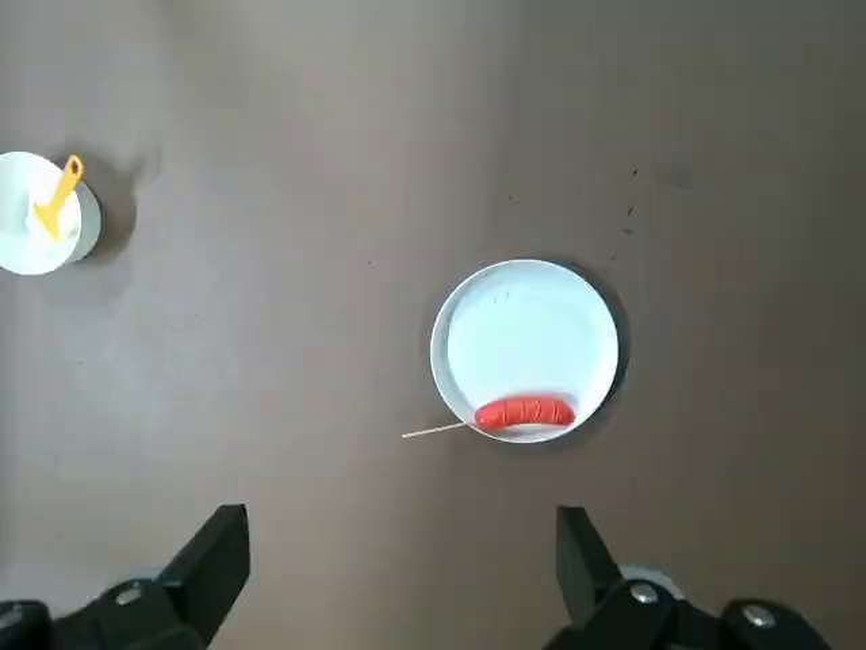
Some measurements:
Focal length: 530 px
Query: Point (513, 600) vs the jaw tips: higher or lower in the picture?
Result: Lower.
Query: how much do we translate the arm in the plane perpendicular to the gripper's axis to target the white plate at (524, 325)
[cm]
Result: 9.7 cm to the right and 1.3 cm up.
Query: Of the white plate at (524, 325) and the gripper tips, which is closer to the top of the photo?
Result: The white plate at (524, 325).
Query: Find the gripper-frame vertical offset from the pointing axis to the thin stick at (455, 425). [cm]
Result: 9.3 cm down.
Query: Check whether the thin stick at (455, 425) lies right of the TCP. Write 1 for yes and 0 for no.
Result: 1
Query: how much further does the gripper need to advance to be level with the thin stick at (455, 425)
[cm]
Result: About 38.4 cm.
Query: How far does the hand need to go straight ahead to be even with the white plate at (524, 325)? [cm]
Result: About 37.7 cm.
